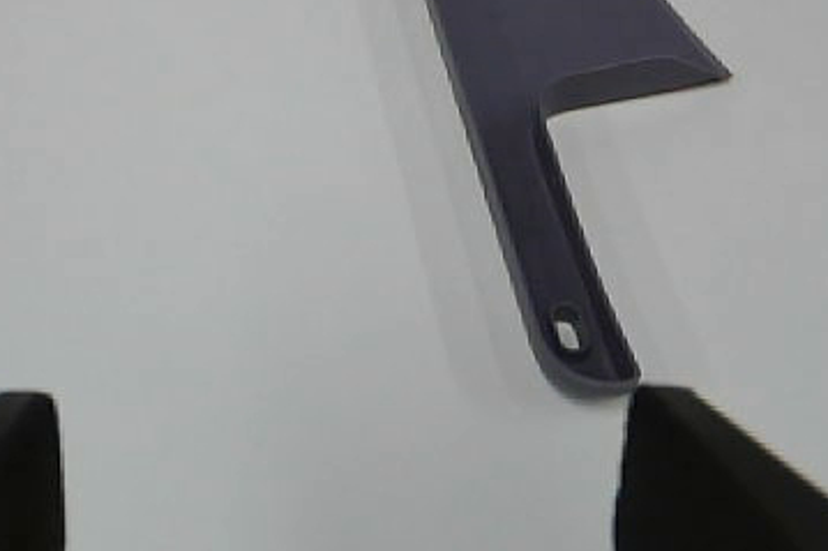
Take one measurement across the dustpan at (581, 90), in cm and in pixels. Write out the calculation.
Physical size ≈ 11.5 cm
Endpoints: (466, 126), (708, 51)
Size in the image = √((708 - 466)² + (126 - 51)²) = 253 px
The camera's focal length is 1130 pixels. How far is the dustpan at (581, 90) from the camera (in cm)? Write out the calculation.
Depth = focal length · physical size / size in the image = 1130 · 11.5 / 253 = 51.4 cm
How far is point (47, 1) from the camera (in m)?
0.572
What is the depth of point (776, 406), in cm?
39.5
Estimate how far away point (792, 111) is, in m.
0.482
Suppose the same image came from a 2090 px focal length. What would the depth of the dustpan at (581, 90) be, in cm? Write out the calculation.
Depth = focal length · physical size / size in the image = 2090 · 11.5 / 253 = 95.0 cm
